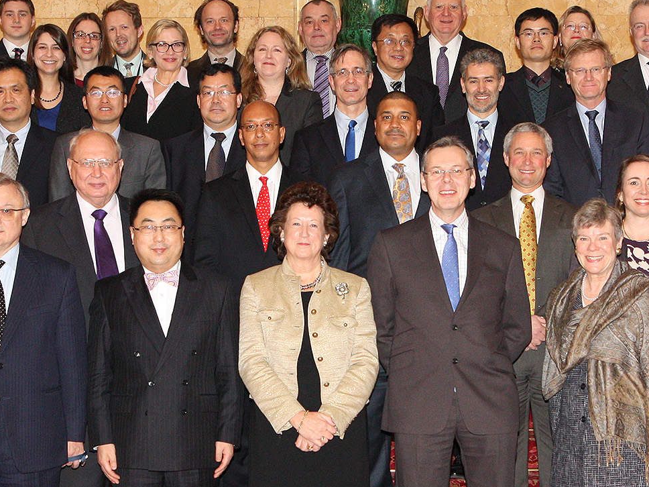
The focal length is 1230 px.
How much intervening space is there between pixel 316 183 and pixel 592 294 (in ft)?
3.58

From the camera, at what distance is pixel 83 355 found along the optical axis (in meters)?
4.49

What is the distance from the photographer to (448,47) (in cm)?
665

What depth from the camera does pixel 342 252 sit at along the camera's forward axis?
5.09m

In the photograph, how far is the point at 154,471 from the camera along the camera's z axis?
14.2 feet

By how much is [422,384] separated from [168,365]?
899 mm

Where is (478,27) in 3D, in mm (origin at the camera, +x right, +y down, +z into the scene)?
(1134, -1586, 9080)

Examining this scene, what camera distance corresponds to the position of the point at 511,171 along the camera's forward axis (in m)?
4.93

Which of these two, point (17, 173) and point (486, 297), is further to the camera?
point (17, 173)

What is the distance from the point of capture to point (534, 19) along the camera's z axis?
6.31 meters

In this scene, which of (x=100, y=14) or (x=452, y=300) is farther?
(x=100, y=14)

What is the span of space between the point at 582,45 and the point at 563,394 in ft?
6.42

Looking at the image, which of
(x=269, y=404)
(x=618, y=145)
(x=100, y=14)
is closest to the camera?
(x=269, y=404)

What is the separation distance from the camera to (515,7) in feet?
29.6

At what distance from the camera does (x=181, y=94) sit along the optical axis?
20.8 feet

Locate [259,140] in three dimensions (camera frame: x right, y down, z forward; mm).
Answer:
(-274, -436, 5270)

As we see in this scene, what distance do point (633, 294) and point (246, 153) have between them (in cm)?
199

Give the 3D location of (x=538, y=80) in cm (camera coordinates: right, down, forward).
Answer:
(107, -81, 614)

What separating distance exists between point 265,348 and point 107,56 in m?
3.07

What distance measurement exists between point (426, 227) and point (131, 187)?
164 centimetres

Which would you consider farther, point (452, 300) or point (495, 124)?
point (495, 124)

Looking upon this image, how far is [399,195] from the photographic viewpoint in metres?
5.20

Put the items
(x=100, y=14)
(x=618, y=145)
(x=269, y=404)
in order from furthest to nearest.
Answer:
(x=100, y=14), (x=618, y=145), (x=269, y=404)
